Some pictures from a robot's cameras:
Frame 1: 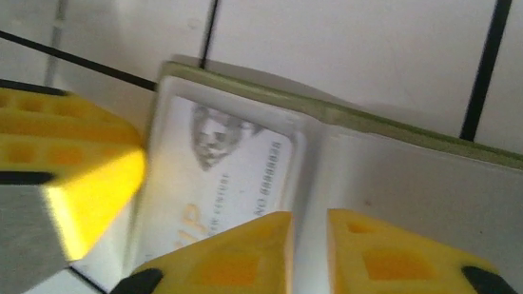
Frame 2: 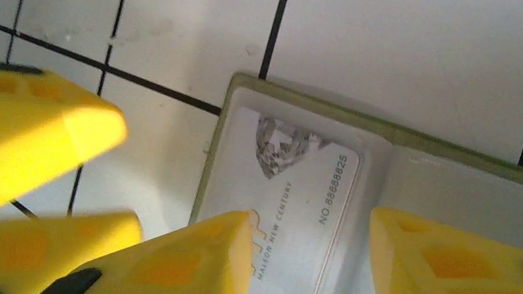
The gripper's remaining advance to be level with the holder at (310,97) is 6.2 centimeters.
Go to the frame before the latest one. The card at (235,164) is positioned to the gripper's left.
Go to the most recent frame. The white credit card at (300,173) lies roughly 4.3 centimeters from the fingertips.
